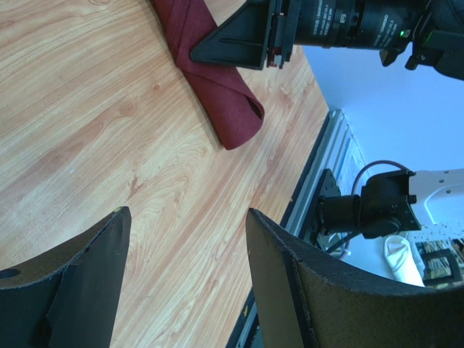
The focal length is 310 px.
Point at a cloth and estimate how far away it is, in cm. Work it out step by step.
Pixel: (398, 255)
Edge pixels: (390, 267), (413, 259)
Span in pixels = sqrt((413 - 390)^2 + (267 - 259)^2) = 24 px
True span ≈ 6.0 cm
Distance = focal length * true span / span in pixels = 310 * 6.0 / 24 = 77.5 cm
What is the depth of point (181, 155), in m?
0.34
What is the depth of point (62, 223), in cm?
23.9
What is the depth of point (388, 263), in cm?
77.8
